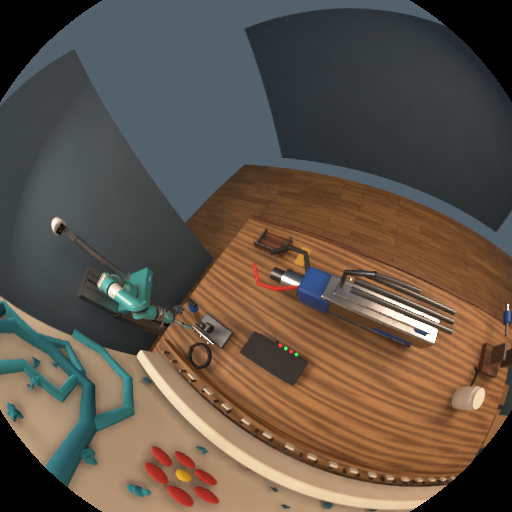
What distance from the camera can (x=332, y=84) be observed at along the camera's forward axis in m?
1.521

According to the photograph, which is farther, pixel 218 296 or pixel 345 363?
pixel 218 296

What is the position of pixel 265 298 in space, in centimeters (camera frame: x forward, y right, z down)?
(101.3, 5.5, 24.4)

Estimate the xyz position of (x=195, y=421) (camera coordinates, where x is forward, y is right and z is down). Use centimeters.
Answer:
(46.4, -23.7, 64.7)

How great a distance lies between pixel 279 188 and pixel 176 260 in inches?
74.01

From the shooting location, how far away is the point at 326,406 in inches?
23.69

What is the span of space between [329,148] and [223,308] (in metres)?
2.963

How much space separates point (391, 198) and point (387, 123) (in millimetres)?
1121

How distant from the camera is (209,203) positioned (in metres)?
2.969

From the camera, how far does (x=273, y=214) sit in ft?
7.852

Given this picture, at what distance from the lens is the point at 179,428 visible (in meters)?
0.439

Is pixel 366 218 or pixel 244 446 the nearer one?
pixel 244 446

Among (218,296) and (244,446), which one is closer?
(244,446)

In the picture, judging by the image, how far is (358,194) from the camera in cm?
220.5

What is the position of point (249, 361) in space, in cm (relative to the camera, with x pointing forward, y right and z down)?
(83.4, -3.4, 55.4)

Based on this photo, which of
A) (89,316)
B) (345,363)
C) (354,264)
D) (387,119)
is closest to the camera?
(345,363)

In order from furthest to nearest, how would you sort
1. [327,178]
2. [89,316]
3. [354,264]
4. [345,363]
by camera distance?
[327,178] → [89,316] → [354,264] → [345,363]

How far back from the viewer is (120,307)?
0.974 metres

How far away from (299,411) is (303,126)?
3480 millimetres

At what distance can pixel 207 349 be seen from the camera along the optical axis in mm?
860

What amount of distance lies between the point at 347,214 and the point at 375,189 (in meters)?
0.797

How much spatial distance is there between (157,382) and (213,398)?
0.273 metres

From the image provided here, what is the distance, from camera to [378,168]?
7.264ft
